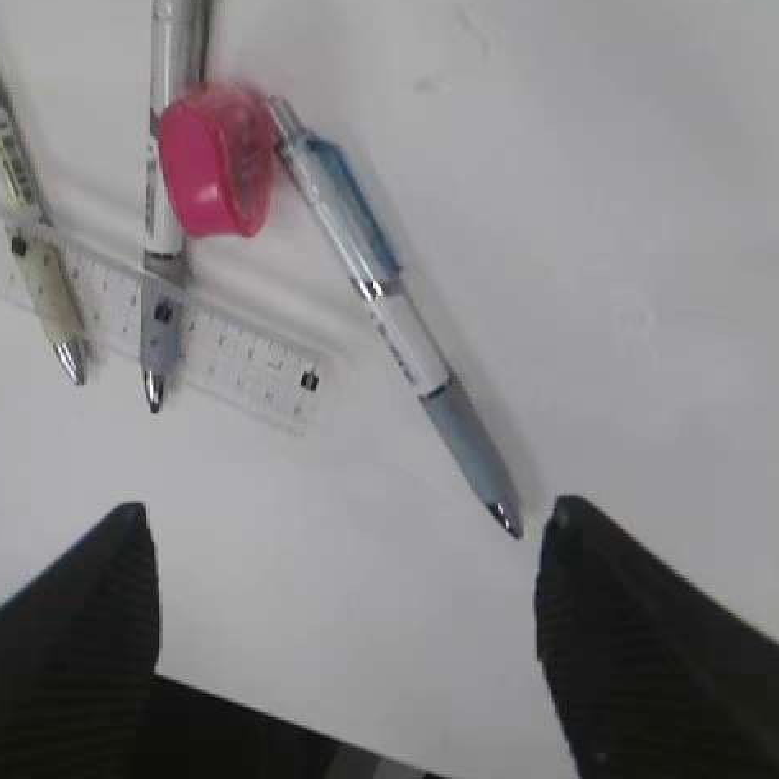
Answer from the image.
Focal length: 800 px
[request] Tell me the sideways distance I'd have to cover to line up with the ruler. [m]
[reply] Approximately 0.030 m left.
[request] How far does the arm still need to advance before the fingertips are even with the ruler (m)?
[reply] The ruler is 0.126 m ahead.
